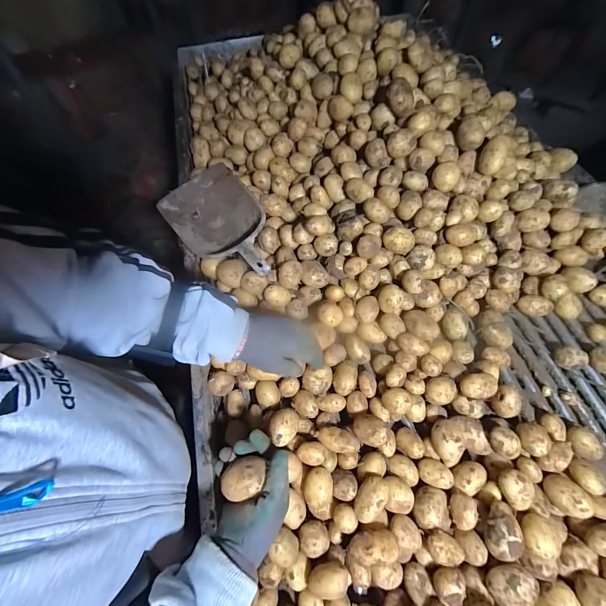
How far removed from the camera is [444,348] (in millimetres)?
553

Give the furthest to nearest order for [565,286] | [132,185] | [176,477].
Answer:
[132,185] → [565,286] → [176,477]

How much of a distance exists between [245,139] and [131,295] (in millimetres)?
581

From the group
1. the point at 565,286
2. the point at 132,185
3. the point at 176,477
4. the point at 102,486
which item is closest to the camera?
the point at 102,486

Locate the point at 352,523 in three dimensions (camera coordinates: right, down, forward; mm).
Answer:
(70, 312, 427)

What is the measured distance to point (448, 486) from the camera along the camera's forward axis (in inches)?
18.08

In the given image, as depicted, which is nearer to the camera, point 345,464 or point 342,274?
point 345,464

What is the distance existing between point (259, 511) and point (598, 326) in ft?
2.310

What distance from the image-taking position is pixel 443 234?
0.581m

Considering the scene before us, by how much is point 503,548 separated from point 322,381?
1.071 feet

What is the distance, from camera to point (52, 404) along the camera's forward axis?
22.3cm

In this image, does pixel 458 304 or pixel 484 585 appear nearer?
pixel 484 585

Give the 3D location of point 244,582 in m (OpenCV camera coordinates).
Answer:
(-0.062, 0.295, 0.318)

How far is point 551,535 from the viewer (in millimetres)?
395

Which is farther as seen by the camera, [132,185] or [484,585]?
[132,185]

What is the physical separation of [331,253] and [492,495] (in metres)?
0.475

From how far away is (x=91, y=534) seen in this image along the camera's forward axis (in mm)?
230

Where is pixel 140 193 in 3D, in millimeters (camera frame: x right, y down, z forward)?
(-1067, -720, 1975)

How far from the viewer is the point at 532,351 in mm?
598

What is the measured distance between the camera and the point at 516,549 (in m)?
0.395

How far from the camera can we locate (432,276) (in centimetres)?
59.2

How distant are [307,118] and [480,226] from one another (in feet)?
1.491

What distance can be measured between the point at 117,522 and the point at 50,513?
0.073m
